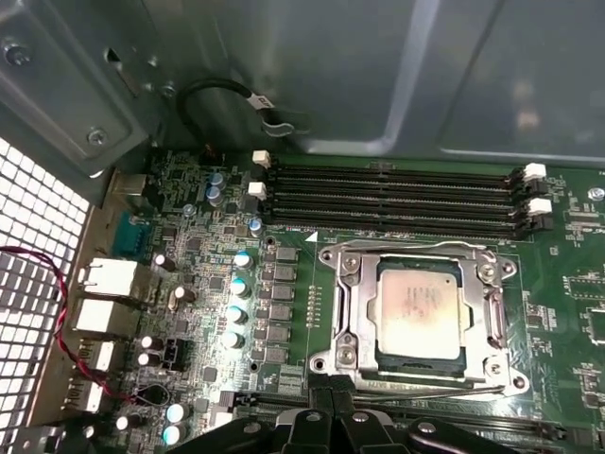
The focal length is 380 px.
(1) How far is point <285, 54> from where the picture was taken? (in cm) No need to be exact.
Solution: Estimated at 16 cm.
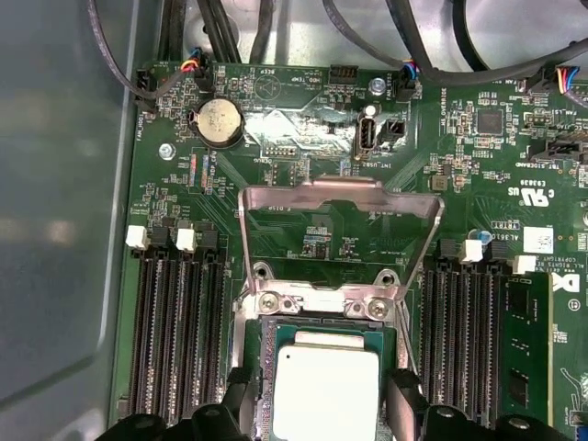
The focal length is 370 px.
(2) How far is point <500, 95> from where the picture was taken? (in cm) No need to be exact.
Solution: Estimated at 17 cm.
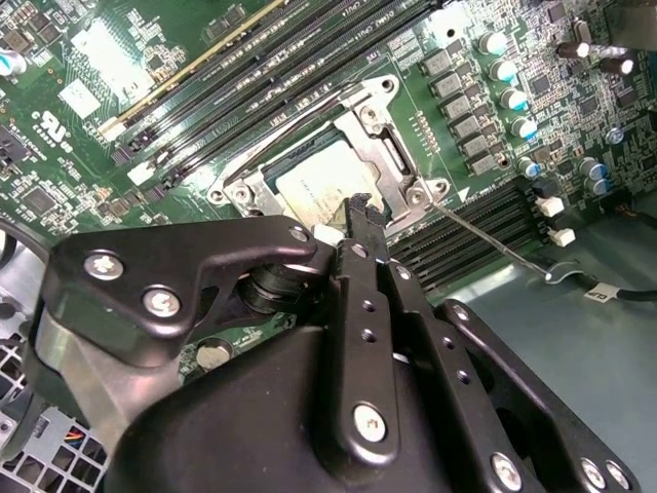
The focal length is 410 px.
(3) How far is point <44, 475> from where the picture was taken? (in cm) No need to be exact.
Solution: Estimated at 22 cm.
